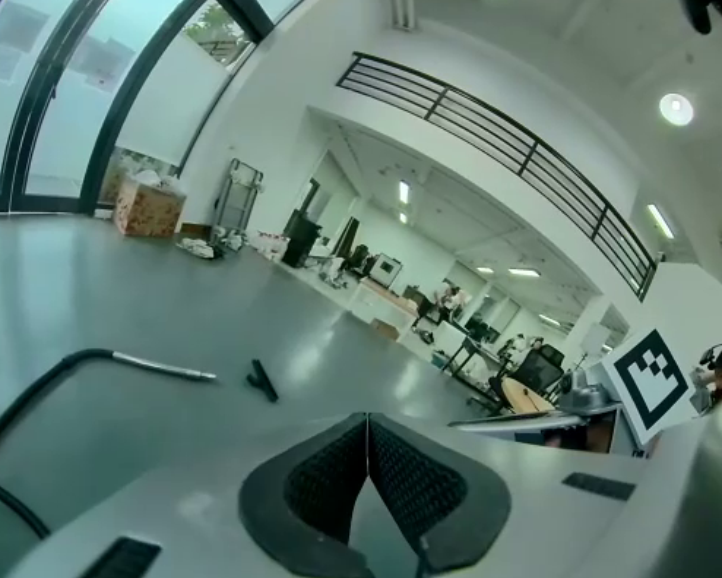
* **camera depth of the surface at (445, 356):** 4.3 m
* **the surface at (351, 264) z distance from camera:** 7.2 m
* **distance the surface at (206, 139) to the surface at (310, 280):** 3.1 m
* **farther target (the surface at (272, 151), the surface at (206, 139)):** The surface at (272, 151)
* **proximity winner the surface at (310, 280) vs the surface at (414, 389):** The surface at (414, 389)
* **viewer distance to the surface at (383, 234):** 7.0 m
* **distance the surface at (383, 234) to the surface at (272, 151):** 4.6 m
